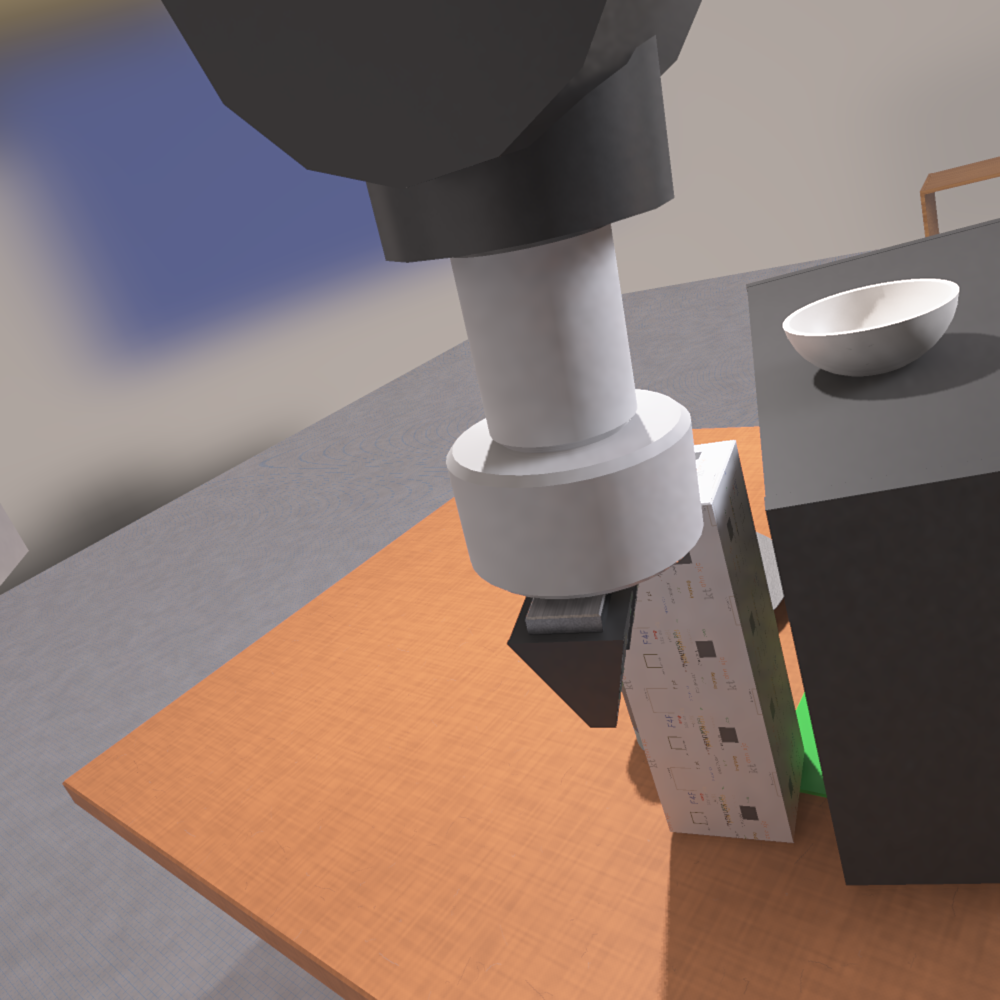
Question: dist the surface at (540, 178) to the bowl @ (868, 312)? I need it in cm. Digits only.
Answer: 34.5

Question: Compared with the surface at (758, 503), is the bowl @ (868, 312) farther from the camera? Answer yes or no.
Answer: no

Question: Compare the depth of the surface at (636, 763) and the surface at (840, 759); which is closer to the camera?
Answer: surface at (840, 759)

